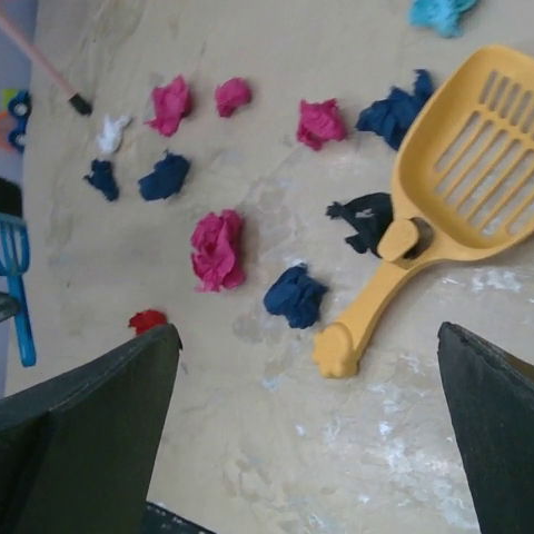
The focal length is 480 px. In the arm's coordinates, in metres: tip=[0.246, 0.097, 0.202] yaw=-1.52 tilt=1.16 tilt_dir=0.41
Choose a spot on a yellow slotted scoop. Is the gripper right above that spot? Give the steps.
Yellow slotted scoop: pixel (511, 138)
Where the gripper would land: (499, 369)
Gap right in the picture ≈ 0.025 m
Gap up in the picture ≈ 0.137 m
Picture right, in the arm's axes = (cos(yaw), sin(yaw)) = (cos(-1.52), sin(-1.52)) = (0.051, -0.999)
Picture up, in the arm's axes = (-sin(yaw), cos(yaw)) = (0.999, 0.051)
Move = gap right × picture right + gap up × picture up = 0.025 × (0.051, -0.999) + 0.137 × (0.999, 0.051) = (0.138, -0.018) m
Goal = tip + move = (0.246, 0.097) + (0.138, -0.018) = (0.384, 0.079) m
Distance to move = √(0.138² + (-0.018)²) = 0.139 m
Lined up (within 0.02 m)? 0.139 ≥ 0.02, so no
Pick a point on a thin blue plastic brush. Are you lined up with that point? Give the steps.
Thin blue plastic brush: pixel (0, 221)
Where the gripper would land: (499, 369)
Gap right in the picture ≈ -0.300 m
Gap up in the picture ≈ 0.110 m
Picture right, in the arm's axes = (cos(yaw), sin(yaw)) = (cos(-1.52), sin(-1.52)) = (0.051, -0.999)
Picture up, in the arm's axes = (-sin(yaw), cos(yaw)) = (0.999, 0.051)
Move = gap right × picture right + gap up × picture up = -0.300 × (0.051, -0.999) + 0.110 × (0.999, 0.051) = (0.095, 0.305) m
Goal = tip + move = (0.246, 0.097) + (0.095, 0.305) = (0.341, 0.402) m
Distance to move = √(0.095² + 0.305²) = 0.319 m
Lined up (within 0.02 m)? 0.319 ≥ 0.02, so no
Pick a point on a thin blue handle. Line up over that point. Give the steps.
Thin blue handle: pixel (17, 288)
Where the gripper would land: (499, 369)
Gap right in the picture ≈ -0.320 m
Gap up in the picture ≈ 0.065 m
Picture right, in the arm's axes = (cos(yaw), sin(yaw)) = (cos(-1.52), sin(-1.52)) = (0.051, -0.999)
Picture up, in the arm's axes = (-sin(yaw), cos(yaw)) = (0.999, 0.051)
Move = gap right × picture right + gap up × picture up = -0.320 × (0.051, -0.999) + 0.065 × (0.999, 0.051) = (0.049, 0.323) m
Goal = tip + move = (0.246, 0.097) + (0.049, 0.323) = (0.295, 0.420) m
Distance to move = √(0.049² + 0.323²) = 0.327 m
Lined up already (within 0.02 m)? 0.327 ≥ 0.02, so no
